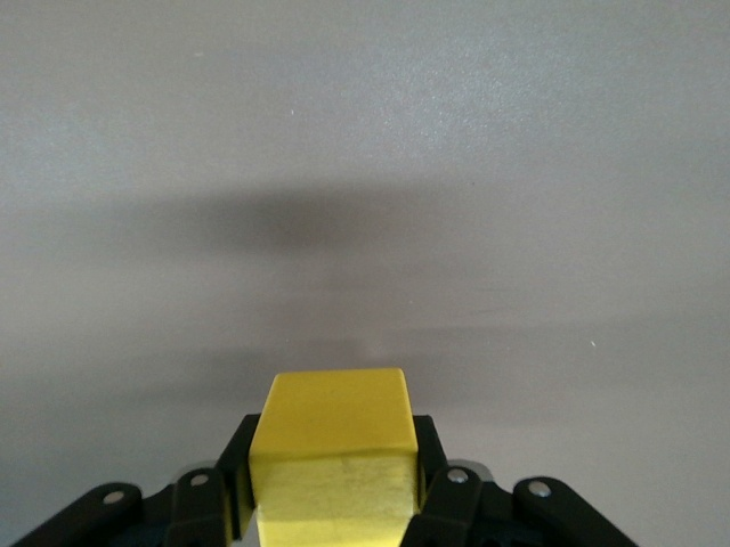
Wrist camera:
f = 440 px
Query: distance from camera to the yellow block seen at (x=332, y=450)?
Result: approximately 0.124 metres
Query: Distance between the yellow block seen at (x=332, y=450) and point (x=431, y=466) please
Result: approximately 0.028 metres
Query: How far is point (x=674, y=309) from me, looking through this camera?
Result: approximately 0.207 metres
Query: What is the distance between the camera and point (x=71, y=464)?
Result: approximately 0.241 metres
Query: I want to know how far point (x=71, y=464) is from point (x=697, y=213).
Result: approximately 0.341 metres
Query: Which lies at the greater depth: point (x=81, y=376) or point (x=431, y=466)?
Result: point (x=81, y=376)
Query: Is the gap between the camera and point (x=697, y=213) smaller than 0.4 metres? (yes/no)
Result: yes
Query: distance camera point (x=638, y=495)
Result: approximately 0.233 metres
